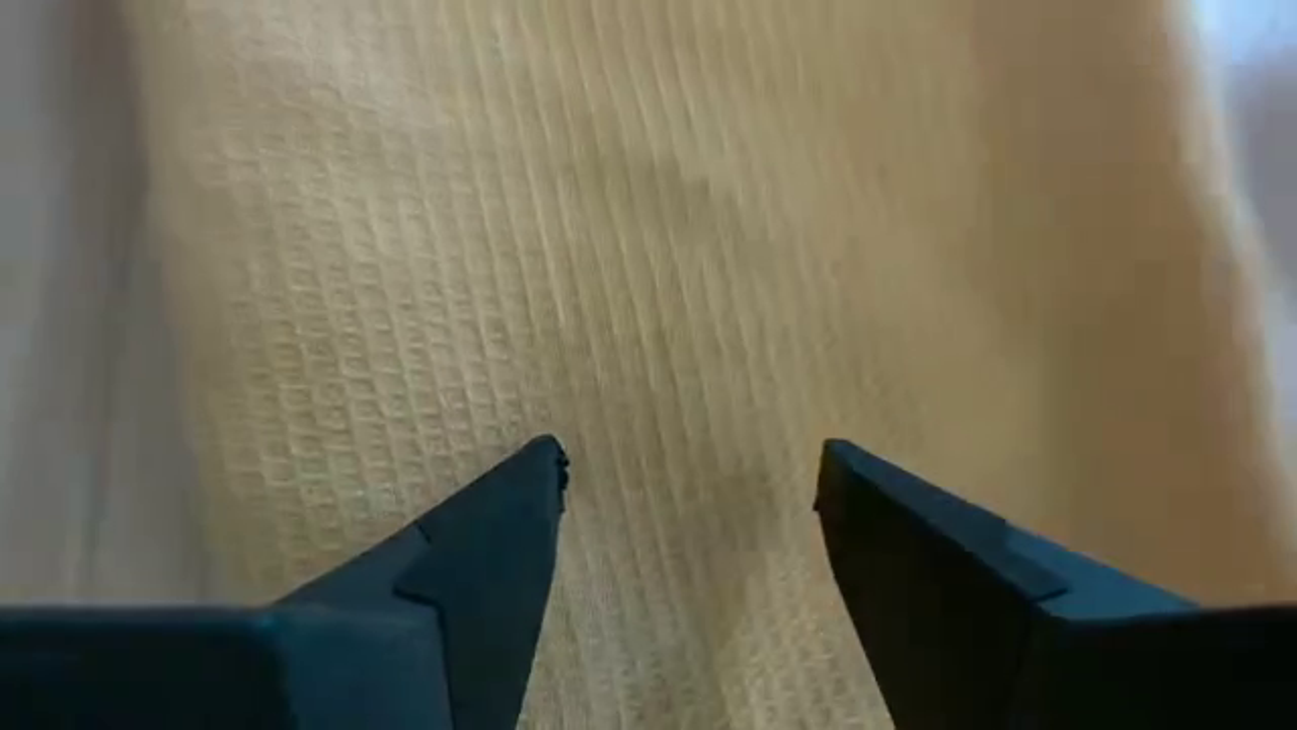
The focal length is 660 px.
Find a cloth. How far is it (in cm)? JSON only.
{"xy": [700, 234], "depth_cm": 12.3}
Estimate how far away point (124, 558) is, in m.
0.11
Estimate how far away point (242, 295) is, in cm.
11.4
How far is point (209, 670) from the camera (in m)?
0.03
